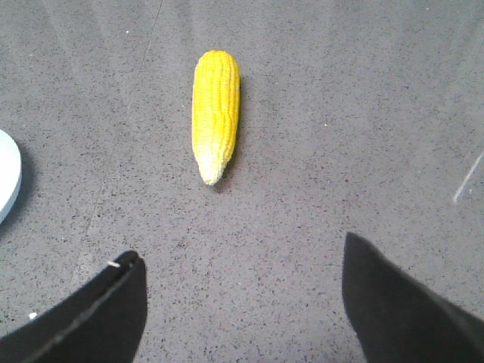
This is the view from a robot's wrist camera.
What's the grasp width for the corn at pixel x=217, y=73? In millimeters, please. 45 mm.
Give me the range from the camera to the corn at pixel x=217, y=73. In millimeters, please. 399 mm.
